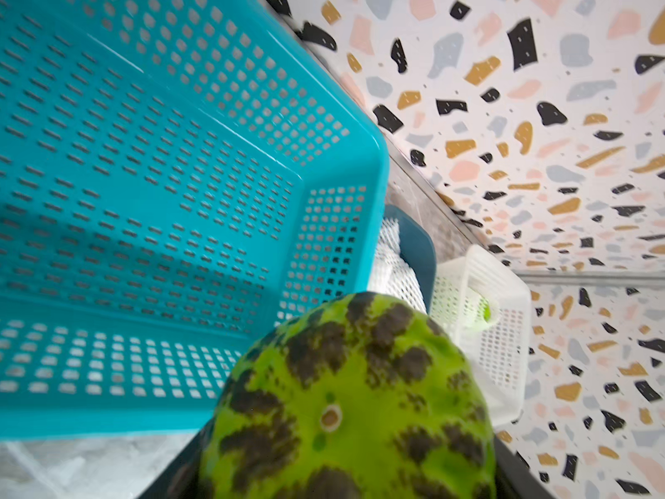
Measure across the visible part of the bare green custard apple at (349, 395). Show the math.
Real size ≈ 6.1 cm
Edges: (221, 395), (481, 395)
Size in the image = 481 − 221 = 260 px
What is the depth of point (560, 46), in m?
0.289
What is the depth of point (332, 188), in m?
0.314
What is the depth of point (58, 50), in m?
0.198
